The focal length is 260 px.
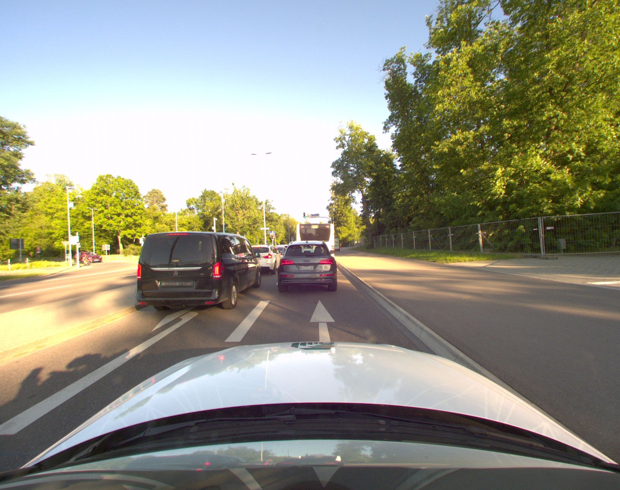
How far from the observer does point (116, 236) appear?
68.8 metres

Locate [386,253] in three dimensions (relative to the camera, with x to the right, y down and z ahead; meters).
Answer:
(7.31, 0.80, 25.26)

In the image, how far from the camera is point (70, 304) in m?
6.53

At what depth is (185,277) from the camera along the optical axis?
5.55 metres

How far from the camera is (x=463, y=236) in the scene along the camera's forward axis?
21.5m

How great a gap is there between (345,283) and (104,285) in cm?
989

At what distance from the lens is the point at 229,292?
19.5ft

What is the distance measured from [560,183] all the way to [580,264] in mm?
5706

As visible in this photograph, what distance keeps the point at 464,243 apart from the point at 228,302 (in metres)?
19.5

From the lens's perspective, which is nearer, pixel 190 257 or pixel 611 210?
pixel 190 257

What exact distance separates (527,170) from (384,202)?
79.2 feet

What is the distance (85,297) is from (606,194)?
861 inches

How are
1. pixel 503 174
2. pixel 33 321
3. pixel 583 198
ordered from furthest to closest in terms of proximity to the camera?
1. pixel 503 174
2. pixel 583 198
3. pixel 33 321

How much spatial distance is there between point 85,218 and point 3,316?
80.7 metres

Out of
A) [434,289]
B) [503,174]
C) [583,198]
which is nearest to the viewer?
[434,289]

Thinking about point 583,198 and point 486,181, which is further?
point 486,181

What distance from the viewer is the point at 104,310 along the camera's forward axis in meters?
5.92

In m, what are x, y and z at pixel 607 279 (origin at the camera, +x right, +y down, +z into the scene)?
(7.88, 0.89, 7.03)

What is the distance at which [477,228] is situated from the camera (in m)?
18.1

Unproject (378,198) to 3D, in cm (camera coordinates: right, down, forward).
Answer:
(1032, -699, 3975)

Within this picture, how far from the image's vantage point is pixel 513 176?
1644 cm

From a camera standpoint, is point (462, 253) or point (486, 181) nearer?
point (462, 253)

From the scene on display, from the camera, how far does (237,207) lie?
68.4m
